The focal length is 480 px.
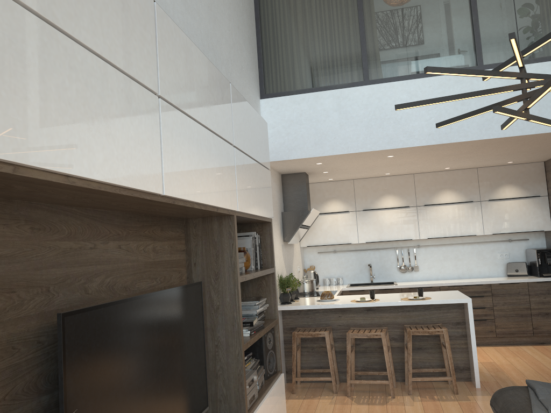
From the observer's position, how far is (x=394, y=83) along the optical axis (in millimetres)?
4950

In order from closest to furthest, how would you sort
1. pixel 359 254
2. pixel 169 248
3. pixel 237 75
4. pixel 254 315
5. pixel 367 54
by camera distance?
pixel 169 248 → pixel 254 315 → pixel 237 75 → pixel 367 54 → pixel 359 254

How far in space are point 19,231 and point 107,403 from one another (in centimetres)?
68

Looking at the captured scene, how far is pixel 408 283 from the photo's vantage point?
262 inches

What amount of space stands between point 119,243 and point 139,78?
769 mm

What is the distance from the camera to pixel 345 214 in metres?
7.02

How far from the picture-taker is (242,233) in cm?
359

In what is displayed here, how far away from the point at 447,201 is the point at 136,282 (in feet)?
18.0

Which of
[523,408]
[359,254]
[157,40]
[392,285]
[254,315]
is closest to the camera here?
[157,40]

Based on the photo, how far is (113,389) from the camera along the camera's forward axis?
5.67ft

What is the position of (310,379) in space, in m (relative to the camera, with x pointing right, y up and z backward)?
(0.35, -1.73, -4.76)

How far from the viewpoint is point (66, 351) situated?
1.49 m

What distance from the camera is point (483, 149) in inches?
209

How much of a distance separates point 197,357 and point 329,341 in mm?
2491

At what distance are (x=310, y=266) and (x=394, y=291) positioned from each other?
141 centimetres

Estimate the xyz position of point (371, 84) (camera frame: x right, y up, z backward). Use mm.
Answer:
(1004, 1287, -5018)

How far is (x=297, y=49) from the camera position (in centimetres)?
524

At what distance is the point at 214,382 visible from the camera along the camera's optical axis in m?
2.73

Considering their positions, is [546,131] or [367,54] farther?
[367,54]

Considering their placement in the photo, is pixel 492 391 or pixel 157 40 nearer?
pixel 157 40

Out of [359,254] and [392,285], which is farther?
[359,254]

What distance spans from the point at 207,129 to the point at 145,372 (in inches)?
46.8

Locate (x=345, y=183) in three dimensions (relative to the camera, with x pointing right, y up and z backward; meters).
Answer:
(1.03, 0.35, -7.06)
